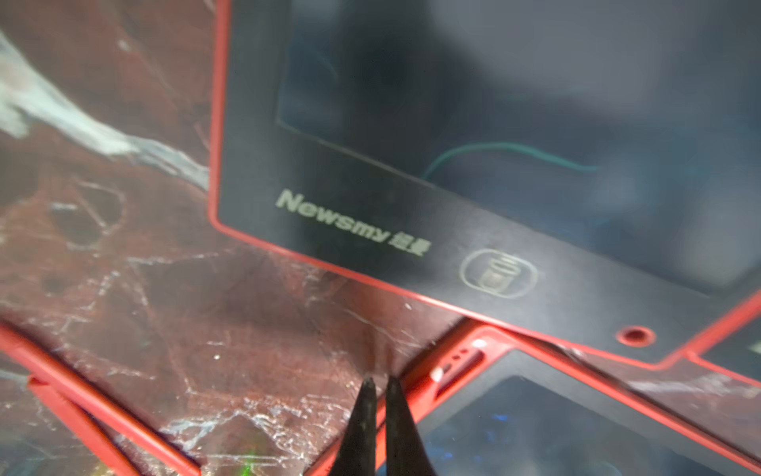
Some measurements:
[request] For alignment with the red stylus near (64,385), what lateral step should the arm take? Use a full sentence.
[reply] For the fingers to line up with the red stylus near (64,385), the hand should shift 11.9 cm left.
